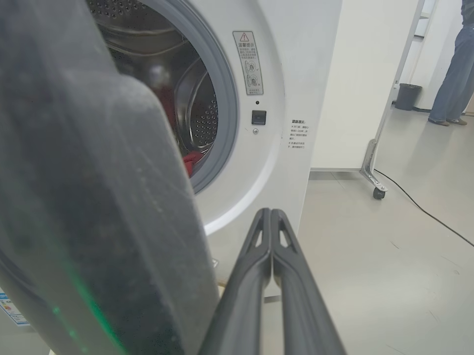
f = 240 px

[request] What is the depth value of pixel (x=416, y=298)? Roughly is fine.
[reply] 56 cm
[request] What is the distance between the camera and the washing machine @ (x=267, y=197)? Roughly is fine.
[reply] 41 cm
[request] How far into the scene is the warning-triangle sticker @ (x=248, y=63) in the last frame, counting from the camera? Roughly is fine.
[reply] 33 cm
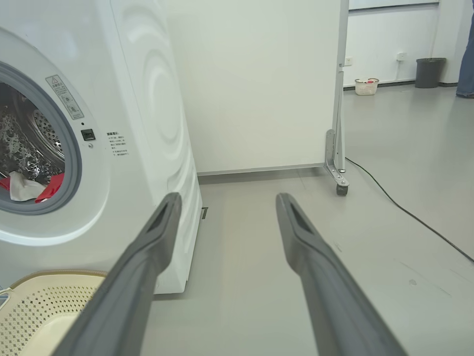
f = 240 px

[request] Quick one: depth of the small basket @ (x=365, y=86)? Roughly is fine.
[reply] 293 cm
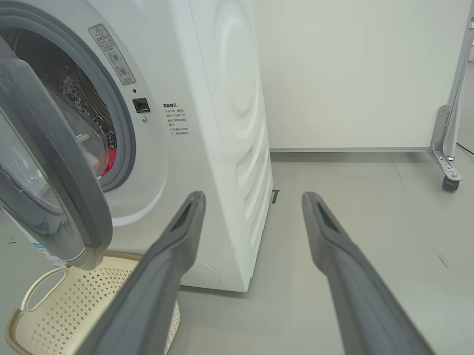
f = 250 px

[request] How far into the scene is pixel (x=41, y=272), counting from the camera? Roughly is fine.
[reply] 78 cm
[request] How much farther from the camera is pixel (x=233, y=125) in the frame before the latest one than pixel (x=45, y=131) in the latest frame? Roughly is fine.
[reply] 81 cm
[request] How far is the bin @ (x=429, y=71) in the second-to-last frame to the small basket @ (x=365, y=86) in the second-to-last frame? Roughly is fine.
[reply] 67 cm
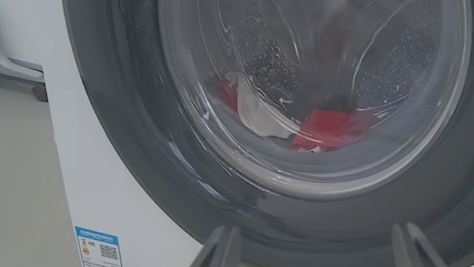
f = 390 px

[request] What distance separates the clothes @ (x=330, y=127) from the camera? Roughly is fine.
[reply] 45 cm
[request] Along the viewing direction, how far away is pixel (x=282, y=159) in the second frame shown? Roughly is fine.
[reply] 111 cm
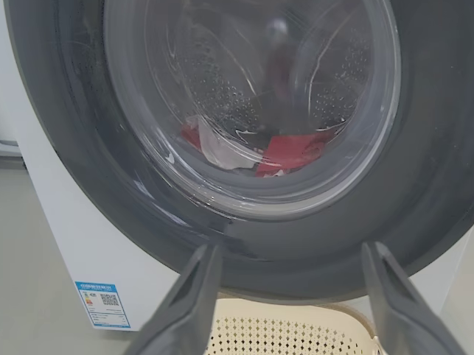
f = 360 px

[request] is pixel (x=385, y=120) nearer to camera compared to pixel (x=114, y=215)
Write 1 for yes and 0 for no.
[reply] 1
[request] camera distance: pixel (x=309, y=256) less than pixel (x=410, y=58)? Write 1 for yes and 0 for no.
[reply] 0
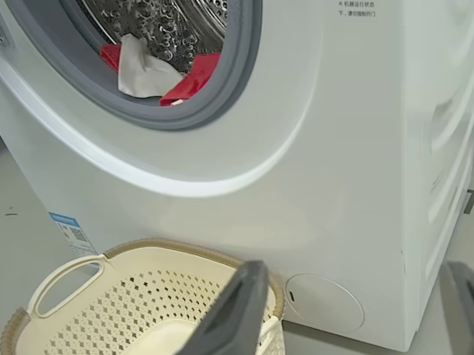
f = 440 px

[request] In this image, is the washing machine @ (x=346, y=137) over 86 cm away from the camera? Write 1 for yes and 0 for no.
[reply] 0
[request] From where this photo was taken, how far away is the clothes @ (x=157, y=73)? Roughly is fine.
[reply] 62 cm
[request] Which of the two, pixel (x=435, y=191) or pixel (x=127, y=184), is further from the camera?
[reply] pixel (x=127, y=184)
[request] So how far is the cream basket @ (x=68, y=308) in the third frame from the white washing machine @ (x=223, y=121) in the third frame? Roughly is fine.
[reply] 56 cm
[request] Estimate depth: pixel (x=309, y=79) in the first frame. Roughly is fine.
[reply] 33 cm
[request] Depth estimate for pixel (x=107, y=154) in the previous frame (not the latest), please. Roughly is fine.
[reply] 43 cm
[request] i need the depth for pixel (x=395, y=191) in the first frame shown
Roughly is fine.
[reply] 102 cm
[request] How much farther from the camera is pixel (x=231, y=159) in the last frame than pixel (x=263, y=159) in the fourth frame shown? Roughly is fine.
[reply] 8 cm
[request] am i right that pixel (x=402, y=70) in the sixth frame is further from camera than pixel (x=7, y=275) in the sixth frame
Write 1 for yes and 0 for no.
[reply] 0
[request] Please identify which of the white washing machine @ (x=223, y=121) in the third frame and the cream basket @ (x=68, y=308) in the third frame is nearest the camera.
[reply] the white washing machine
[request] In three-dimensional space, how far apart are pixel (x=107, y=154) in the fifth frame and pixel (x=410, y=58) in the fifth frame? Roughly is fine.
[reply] 33 cm
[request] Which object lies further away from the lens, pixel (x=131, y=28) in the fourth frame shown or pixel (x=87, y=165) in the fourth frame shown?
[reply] pixel (x=87, y=165) in the fourth frame shown
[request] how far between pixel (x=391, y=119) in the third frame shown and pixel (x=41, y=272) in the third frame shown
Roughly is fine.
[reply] 127 cm
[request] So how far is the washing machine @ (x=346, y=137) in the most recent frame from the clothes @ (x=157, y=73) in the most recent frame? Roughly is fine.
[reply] 30 cm
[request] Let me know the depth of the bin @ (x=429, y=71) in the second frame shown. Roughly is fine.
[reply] 283 cm
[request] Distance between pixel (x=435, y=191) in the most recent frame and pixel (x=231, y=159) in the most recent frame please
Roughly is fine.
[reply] 25 cm
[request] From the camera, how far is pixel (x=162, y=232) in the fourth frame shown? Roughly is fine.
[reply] 53 cm
